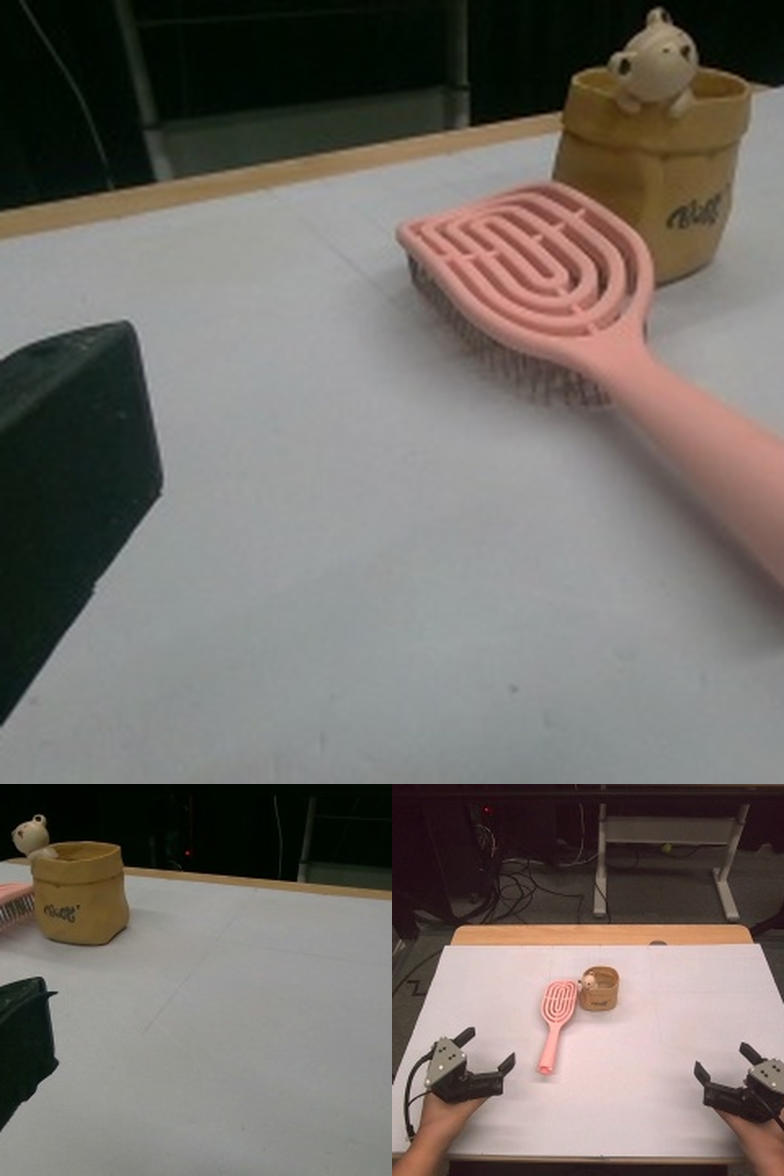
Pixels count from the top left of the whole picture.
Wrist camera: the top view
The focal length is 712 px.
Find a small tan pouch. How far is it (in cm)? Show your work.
Position in the image: (658, 161)
Edges: (589, 69), (730, 210)
Size in the image = sqrt((730 - 589)^2 + (210 - 69)^2) = 199 px
Real size ≈ 8.4 cm
Distance from the camera = focal length * real size / size in the image = 712 * 8.4 / 199 = 30.1 cm
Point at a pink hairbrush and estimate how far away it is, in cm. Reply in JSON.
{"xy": [632, 371], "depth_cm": 21.2}
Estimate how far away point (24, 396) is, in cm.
6.5
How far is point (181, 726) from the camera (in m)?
0.15
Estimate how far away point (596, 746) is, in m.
0.15
